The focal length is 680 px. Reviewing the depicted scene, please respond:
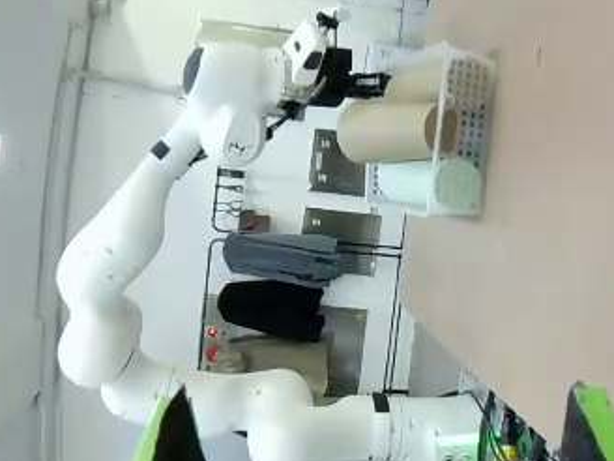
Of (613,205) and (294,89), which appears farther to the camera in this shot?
(294,89)

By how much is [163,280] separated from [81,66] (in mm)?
1467

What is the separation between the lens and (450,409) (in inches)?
42.50

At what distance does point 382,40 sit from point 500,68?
3633 mm

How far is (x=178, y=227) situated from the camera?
422.8 centimetres

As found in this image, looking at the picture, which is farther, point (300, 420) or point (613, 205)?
point (300, 420)

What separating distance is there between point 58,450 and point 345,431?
12.589 feet

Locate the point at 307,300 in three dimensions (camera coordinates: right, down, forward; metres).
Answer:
(0.003, 0.441, 4.241)

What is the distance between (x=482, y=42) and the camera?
34.23 inches

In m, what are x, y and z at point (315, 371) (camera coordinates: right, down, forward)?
(0.045, 0.888, 4.203)

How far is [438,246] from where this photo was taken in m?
1.004

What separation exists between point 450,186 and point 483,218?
2.27 inches

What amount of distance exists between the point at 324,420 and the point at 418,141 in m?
0.479

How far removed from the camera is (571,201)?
0.557 m

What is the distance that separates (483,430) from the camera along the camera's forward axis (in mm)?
1023

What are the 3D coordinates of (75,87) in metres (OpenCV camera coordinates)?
(-1.483, -0.891, 4.091)

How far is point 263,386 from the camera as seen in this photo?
3.478 feet

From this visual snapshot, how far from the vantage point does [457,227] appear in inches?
35.60

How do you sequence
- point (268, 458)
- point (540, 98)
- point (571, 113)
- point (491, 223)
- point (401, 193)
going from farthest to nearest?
point (268, 458), point (401, 193), point (491, 223), point (540, 98), point (571, 113)

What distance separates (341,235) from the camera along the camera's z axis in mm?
4272

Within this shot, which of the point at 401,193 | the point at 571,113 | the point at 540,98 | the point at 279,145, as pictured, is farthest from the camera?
the point at 279,145

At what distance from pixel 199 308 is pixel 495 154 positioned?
11.977ft

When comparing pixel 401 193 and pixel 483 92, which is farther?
pixel 401 193
